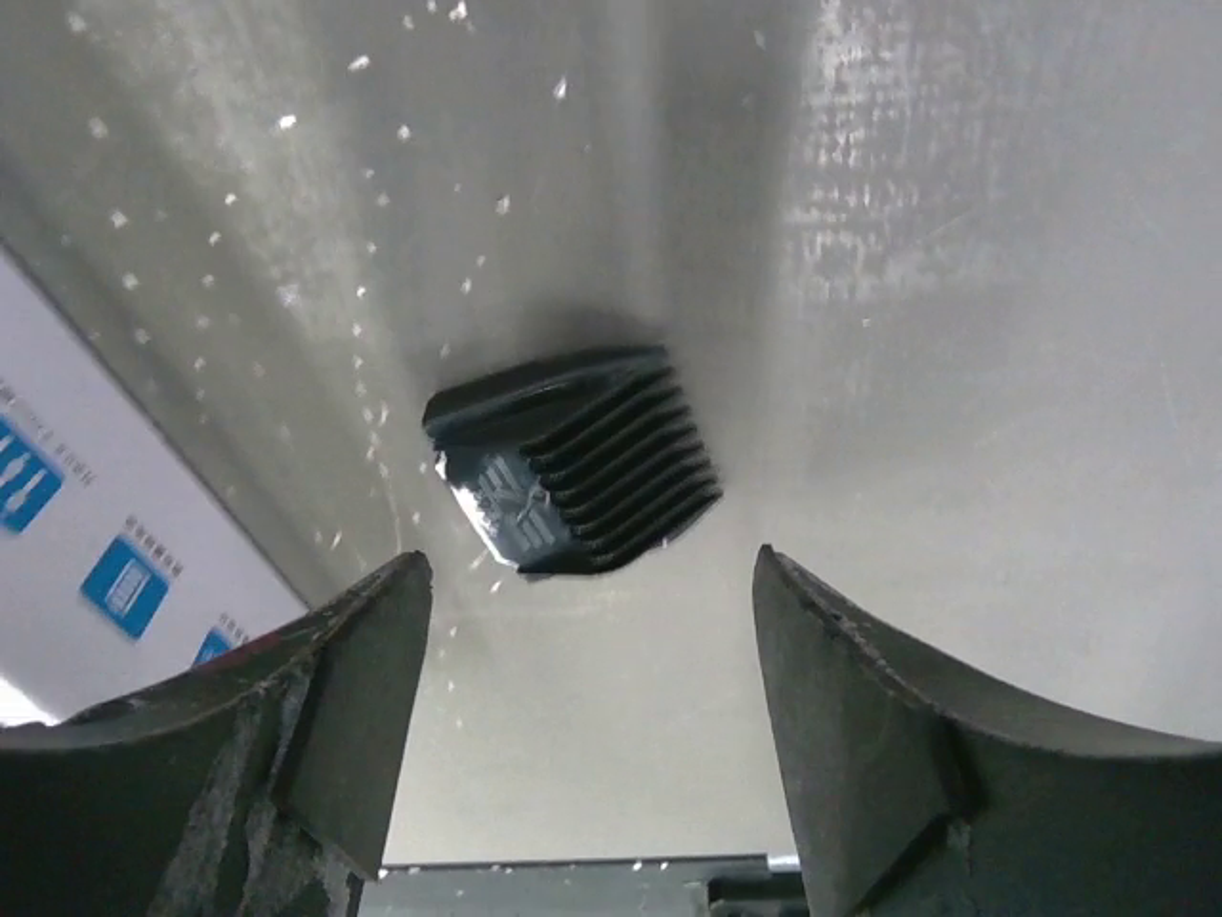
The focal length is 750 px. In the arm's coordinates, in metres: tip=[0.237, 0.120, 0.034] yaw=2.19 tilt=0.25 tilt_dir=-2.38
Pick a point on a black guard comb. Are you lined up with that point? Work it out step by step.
Black guard comb: at (573, 459)
Where the gripper would land: (593, 542)
Error right in the image ≈ -0.004 m
Error up in the image ≈ 0.020 m
Image right, in the arm's axes = (cos(yaw), sin(yaw)) = (cos(2.19), sin(2.19)) = (-0.580, 0.814)
Image up, in the arm's axes = (-sin(yaw), cos(yaw)) = (-0.814, -0.580)
Move = error right * image right + error up * image up = -0.004 * (-0.580, 0.814) + 0.020 * (-0.814, -0.580) = (-0.014, -0.015) m
Target = tip + move = (0.237, 0.120) + (-0.014, -0.015) = (0.223, 0.105) m
Distance to move = sqrt((-0.014)^2 + (-0.015)^2) = 0.021 m
Lined up (within 0.02 m)? 0.021 >= 0.02, so no
